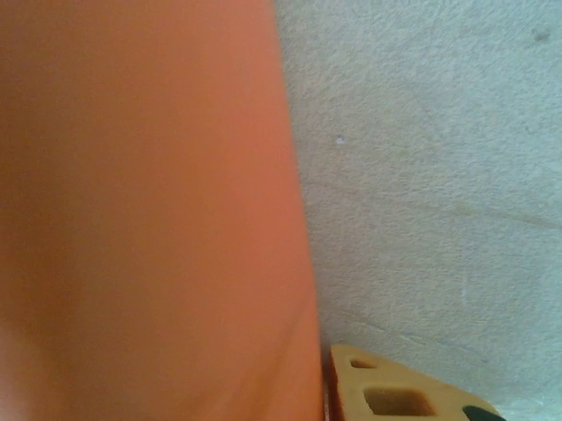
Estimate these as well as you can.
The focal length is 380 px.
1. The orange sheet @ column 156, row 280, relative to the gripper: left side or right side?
Left
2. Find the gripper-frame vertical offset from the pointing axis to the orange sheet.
Up: 42 mm
